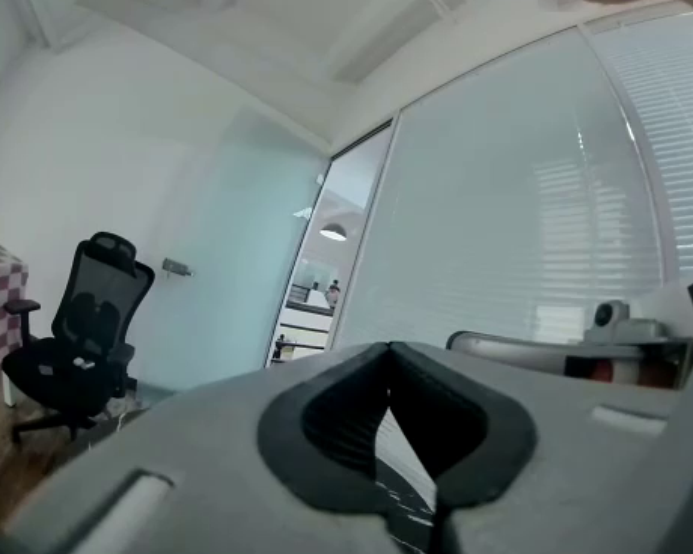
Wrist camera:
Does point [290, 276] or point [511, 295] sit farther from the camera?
point [290, 276]

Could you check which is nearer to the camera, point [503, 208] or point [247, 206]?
point [503, 208]

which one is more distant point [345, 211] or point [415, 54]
point [345, 211]

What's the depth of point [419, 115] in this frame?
1.0 m

